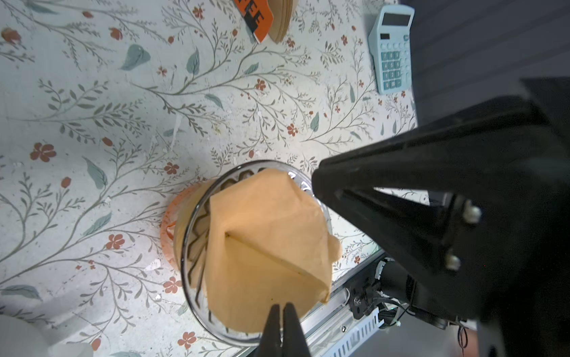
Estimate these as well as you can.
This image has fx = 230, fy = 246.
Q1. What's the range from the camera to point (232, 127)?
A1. Around 302 mm.

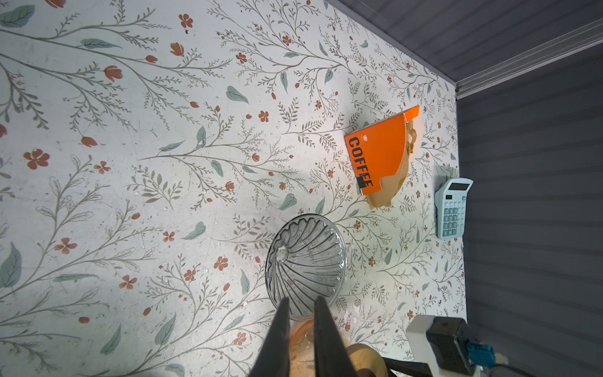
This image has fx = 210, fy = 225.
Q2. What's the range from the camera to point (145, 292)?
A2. Around 230 mm.

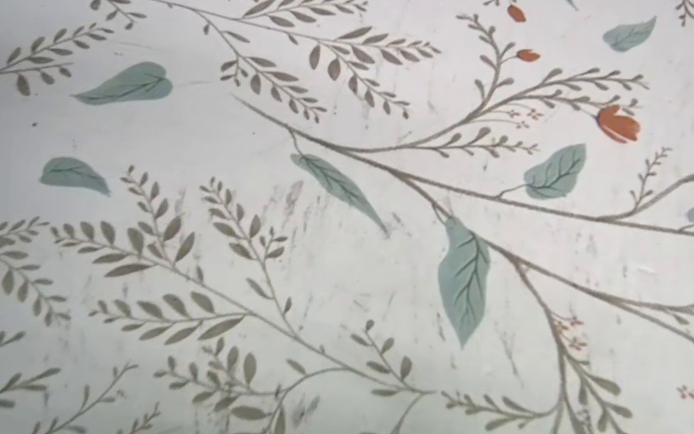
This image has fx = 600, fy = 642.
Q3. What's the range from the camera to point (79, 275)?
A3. Around 171 mm.

